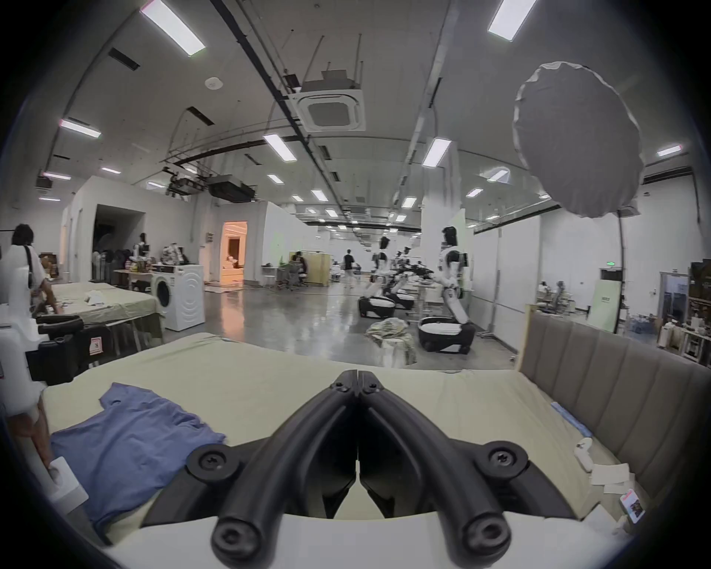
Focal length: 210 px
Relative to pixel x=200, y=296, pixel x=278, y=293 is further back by 3.66 m.
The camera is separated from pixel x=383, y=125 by 5.18 m.
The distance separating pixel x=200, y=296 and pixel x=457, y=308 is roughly 3.50 m.
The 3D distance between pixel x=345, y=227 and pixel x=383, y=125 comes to 4.20 m.
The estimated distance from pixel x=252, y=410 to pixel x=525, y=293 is 3.05 m.
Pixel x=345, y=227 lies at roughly 8.31 m from the camera.
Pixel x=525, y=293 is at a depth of 2.18 m.
